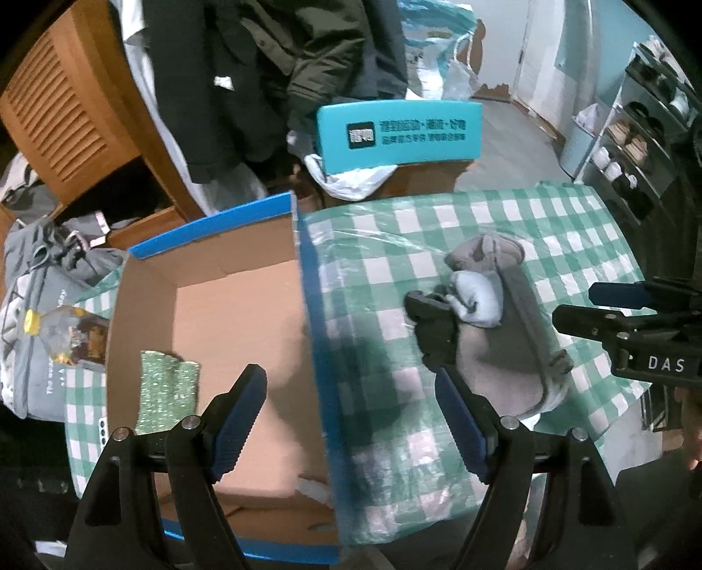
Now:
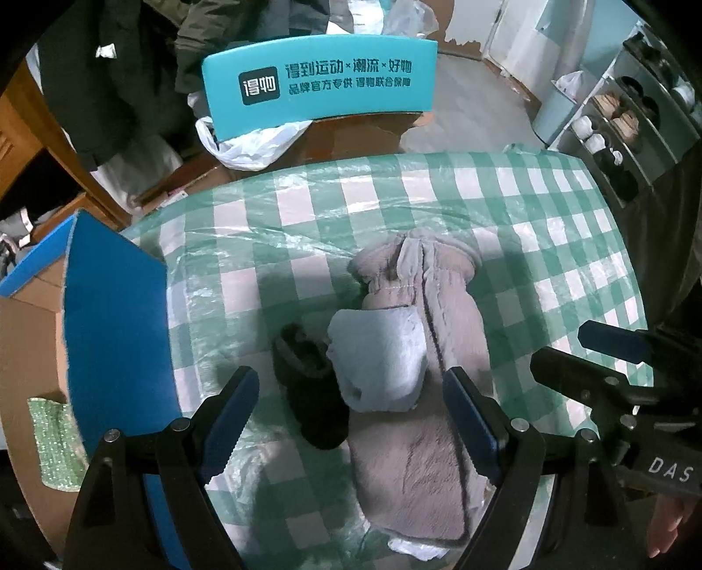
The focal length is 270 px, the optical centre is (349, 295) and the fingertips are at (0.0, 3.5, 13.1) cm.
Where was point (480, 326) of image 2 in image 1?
[531, 294]
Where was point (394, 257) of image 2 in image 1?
[478, 246]
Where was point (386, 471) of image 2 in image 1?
[486, 373]
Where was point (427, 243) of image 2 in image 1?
[496, 238]
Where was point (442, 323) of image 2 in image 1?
[509, 281]
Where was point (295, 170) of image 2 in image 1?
[404, 199]
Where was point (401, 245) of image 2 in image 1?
[482, 238]
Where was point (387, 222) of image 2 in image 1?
[464, 234]
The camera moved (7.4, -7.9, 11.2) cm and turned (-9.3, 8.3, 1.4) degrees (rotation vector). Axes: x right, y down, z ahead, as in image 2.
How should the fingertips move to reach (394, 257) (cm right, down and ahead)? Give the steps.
Same point in image 1: (478, 246)
Lens distortion: too large to triangulate
Depth by eye: about 17.1 cm
Right of the camera = (x - centre x) * depth / focal length = (394 - 349) * 17.1 / 270 = 2.9 cm
Down from the camera = (y - centre y) * depth / focal length = (257 - 295) * 17.1 / 270 = -2.4 cm
From the fingertips = (right, down, depth) - fingertips = (2.9, -2.4, 17.1) - (0.0, 3.5, 13.1) = (2.9, -5.9, 4.0) cm
Between the fingers? no
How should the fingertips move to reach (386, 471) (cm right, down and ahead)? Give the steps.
Same point in image 1: (486, 373)
Lens distortion: too large to triangulate
Depth by eye: about 13.6 cm
Right of the camera: about 2.2 cm
Down from the camera: about 10.6 cm
From the fingertips = (right, down, depth) - fingertips = (2.2, 10.6, 13.6) - (0.0, 3.5, 13.1) = (2.2, 7.1, 0.5) cm
Between the fingers? no
